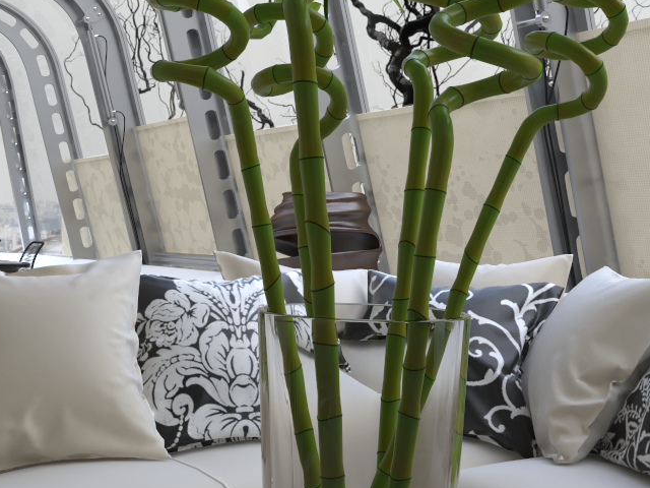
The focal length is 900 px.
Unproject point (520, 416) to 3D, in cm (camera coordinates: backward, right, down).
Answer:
(-240, 51, 45)

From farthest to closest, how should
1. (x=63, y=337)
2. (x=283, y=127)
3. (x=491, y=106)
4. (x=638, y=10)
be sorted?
1. (x=283, y=127)
2. (x=491, y=106)
3. (x=638, y=10)
4. (x=63, y=337)

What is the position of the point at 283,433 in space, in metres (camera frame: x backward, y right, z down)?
(-0.80, -0.04, 0.17)

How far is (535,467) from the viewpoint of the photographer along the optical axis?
2.14m

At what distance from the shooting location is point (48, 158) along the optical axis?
8.88 m

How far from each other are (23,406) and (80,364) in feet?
0.50

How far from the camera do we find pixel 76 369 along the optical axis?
6.70ft

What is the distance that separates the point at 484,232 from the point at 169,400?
4.90 feet

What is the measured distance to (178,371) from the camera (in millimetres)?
2239

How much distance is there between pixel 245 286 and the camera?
8.09 feet

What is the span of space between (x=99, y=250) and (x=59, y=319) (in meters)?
7.23

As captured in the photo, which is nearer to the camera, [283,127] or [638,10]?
[638,10]

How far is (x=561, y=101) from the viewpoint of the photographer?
391 cm

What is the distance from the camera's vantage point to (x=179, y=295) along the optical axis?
7.77ft

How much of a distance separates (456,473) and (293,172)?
1.14ft

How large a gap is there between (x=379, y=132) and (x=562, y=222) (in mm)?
1432

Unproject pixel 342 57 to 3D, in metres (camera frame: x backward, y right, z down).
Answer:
(-5.24, 0.10, -1.09)

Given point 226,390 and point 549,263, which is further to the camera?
point 549,263

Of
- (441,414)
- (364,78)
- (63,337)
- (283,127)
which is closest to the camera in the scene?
(441,414)

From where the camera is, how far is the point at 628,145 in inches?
153

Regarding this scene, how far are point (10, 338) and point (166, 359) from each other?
0.40m

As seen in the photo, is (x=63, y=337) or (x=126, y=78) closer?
(x=63, y=337)

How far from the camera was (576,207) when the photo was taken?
4001 mm
